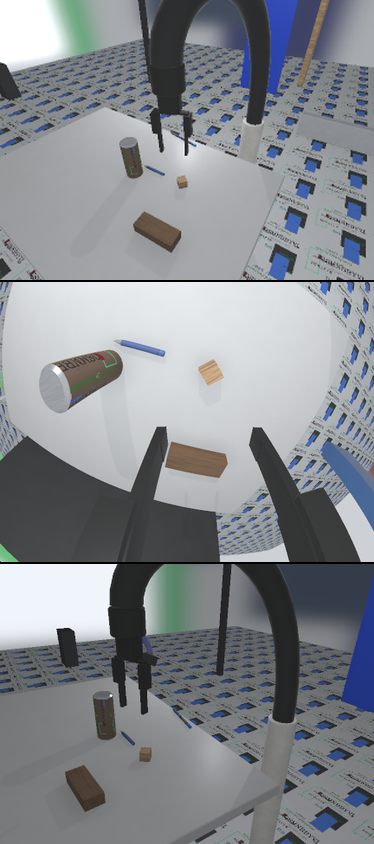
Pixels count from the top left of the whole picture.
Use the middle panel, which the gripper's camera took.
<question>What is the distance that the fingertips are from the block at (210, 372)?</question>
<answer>12.1 centimeters</answer>
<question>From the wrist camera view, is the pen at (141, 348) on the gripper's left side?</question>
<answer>yes</answer>
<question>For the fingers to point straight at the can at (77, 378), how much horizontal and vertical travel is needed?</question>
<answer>12.8 centimeters to the left and 4.1 centimeters up</answer>
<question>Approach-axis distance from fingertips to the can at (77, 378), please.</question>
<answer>2.9 centimeters</answer>
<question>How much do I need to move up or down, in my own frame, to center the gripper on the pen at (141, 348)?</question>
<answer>5.9 centimeters up</answer>
